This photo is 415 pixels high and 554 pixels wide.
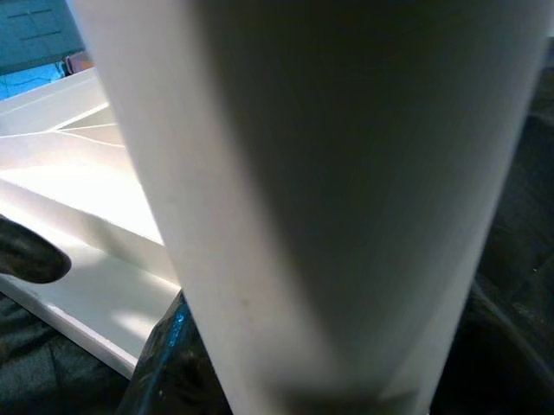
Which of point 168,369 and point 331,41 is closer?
point 331,41

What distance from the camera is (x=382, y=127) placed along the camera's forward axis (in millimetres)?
45

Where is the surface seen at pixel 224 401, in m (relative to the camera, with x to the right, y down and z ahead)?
(-0.009, 0.035, 0.062)

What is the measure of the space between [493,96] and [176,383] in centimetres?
7.5

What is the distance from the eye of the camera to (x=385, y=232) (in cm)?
5.1

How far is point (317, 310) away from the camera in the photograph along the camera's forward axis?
5.6 centimetres

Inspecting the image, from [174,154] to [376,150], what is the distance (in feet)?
0.093

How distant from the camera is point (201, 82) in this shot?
44 mm

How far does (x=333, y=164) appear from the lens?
0.149 ft

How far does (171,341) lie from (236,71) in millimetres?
49

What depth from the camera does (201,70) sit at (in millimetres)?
44

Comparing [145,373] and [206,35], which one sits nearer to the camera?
[206,35]

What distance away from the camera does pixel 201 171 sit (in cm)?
5.0

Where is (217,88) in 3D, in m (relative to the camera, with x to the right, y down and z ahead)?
(-0.007, -0.014, 0.044)

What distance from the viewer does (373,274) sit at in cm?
5.4

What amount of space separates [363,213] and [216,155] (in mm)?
22

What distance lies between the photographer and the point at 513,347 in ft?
0.193

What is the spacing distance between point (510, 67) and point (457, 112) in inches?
0.86

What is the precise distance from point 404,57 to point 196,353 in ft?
0.190

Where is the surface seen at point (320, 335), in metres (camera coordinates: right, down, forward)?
(0.007, 0.022, 0.058)
